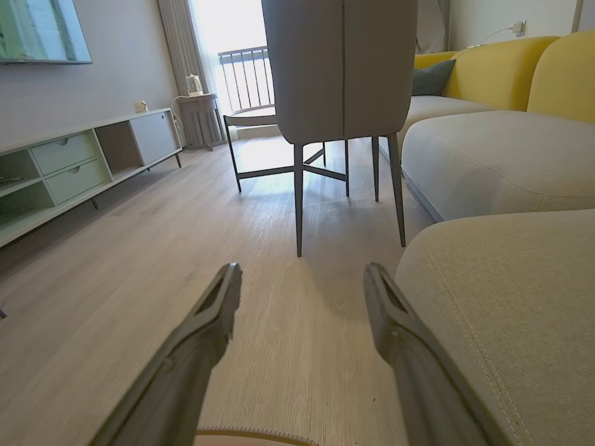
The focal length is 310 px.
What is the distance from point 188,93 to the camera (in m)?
3.87

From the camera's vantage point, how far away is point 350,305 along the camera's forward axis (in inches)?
34.61

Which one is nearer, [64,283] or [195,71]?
[64,283]

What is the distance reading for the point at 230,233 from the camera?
4.746 ft

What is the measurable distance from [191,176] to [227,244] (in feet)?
4.94

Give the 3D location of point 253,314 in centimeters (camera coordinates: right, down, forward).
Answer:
(-12.8, 27.0, 89.9)

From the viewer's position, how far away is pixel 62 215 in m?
2.10

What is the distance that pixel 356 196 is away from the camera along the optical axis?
1622 millimetres

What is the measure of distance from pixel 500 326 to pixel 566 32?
228.2 cm

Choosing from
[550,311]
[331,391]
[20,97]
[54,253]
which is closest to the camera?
[550,311]

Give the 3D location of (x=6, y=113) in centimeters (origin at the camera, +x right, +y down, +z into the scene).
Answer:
(-173.5, -65.7, 177.2)

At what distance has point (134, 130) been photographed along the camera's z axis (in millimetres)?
2267

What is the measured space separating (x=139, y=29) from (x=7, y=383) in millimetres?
3576

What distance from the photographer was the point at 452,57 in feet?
7.61

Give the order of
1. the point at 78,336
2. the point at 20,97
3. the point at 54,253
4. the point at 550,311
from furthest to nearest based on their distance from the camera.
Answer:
1. the point at 20,97
2. the point at 54,253
3. the point at 78,336
4. the point at 550,311

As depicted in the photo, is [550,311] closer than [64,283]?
Yes

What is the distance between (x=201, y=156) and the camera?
341.0 centimetres

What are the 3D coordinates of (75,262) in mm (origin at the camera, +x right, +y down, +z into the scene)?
(-1019, 182, 1401)

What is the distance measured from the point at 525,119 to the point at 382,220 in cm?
63.9

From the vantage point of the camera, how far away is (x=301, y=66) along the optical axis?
85.7 cm

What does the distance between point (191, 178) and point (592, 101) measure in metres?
2.47

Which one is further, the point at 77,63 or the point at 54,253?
the point at 77,63

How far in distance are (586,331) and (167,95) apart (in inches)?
163.68
